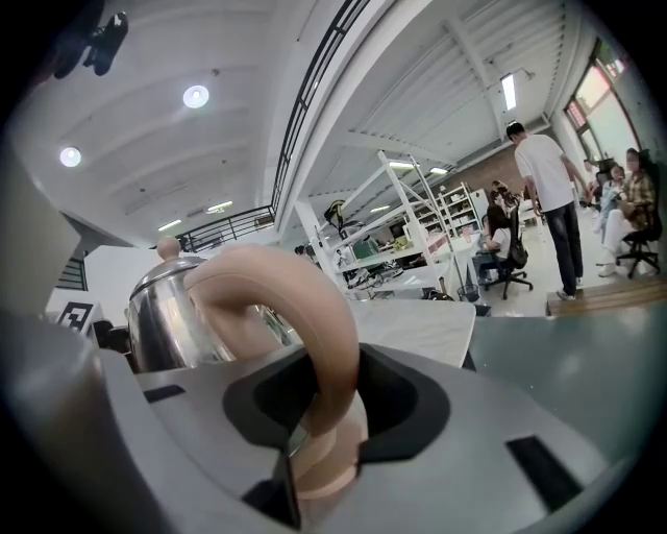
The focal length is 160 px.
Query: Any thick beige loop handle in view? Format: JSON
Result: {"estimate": true}
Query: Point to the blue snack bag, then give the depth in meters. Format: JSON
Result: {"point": null, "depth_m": null}
